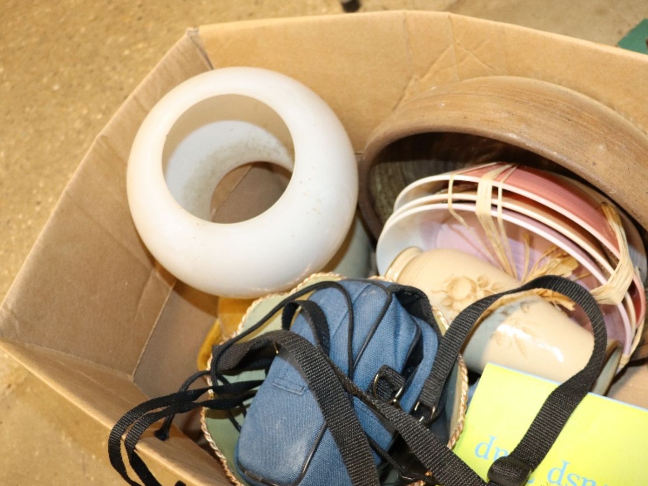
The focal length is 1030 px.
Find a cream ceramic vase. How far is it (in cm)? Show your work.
Position in the image: (506, 325)
Endpoints: (400, 253), (609, 377)
Apparent size = sqrt((609 - 400)**2 + (377 - 253)**2) = 243 px
Actual size ~ 17.1 cm
Depth = focal length * actual size / apparent size = 1030 * 17.1 / 243 = 72.5 cm
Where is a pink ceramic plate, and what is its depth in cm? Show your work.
Position in the image: (472, 240)
Endpoints: (394, 215), (627, 313)
Apparent size = sqrt((627 - 394)**2 + (313 - 215)**2) = 253 px
Actual size ~ 19.0 cm
Depth = focal length * actual size / apparent size = 1030 * 19.0 / 253 = 77.4 cm
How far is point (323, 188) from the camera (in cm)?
70.7
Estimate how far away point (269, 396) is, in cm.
68.4
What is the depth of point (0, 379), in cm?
94.7
